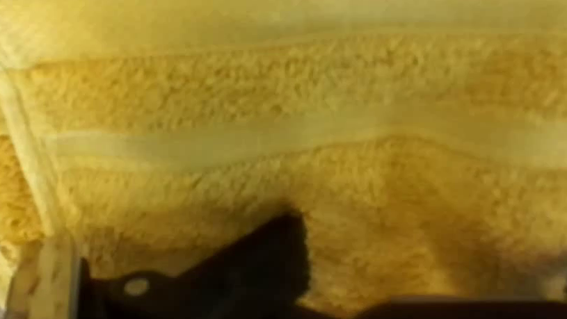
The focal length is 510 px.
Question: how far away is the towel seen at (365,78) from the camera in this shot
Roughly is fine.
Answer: About 12 centimetres

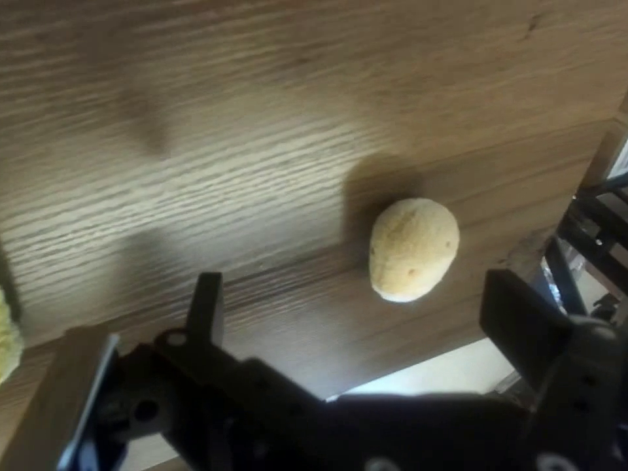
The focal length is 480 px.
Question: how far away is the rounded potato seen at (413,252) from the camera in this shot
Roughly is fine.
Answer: About 21 centimetres

